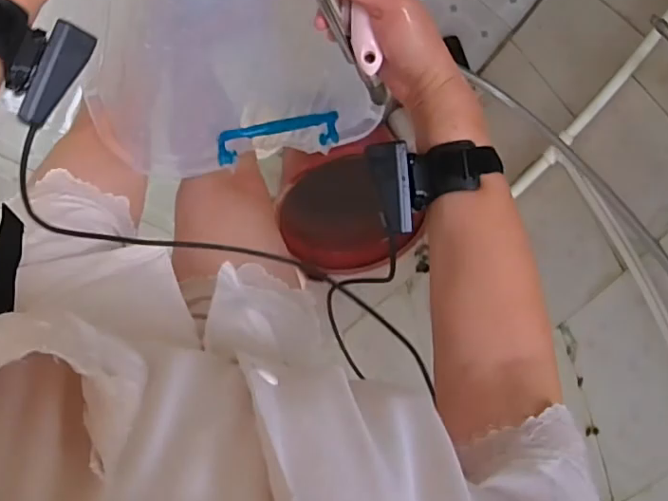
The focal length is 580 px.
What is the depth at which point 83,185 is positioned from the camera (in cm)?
54.1

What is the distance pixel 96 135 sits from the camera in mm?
631

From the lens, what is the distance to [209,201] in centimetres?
67.7

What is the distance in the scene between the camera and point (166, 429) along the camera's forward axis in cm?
22.2

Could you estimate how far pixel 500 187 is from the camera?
16.49 inches

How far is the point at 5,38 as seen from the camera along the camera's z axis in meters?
0.276

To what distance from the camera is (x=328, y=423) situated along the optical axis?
0.258m

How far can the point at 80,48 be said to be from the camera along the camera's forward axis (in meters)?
0.318

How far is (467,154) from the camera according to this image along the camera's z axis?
419 mm
